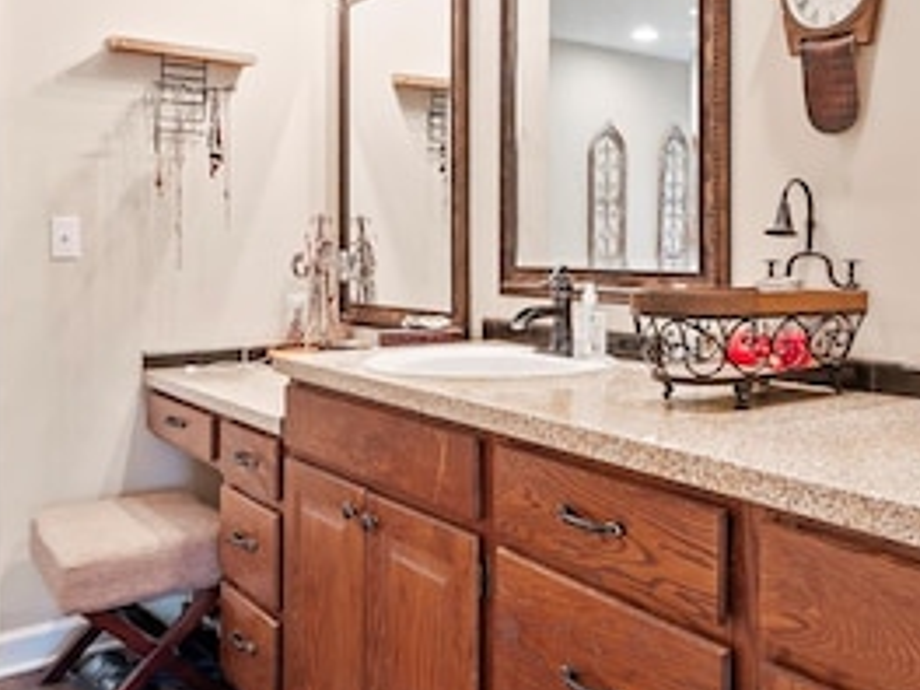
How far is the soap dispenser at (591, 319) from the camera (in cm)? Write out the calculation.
Opposite edges: (586, 281), (591, 359)
Actual span ≈ 16.3 cm
Span in the image = √((591 - 586)² + (359 - 281)²) = 78 px
Focal length ≈ 1010 px
Depth = focal length × actual span / span in the image = 1010 × 16.3 / 78 = 211.1 cm
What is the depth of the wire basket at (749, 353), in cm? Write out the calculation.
Opposite edges: (631, 311), (868, 311)
Actual span ≈ 36.0 cm
Span in the image = 868 - 631 = 237 px
Depth = focal length × actual span / span in the image = 1010 × 36.0 / 237 = 153.4 cm
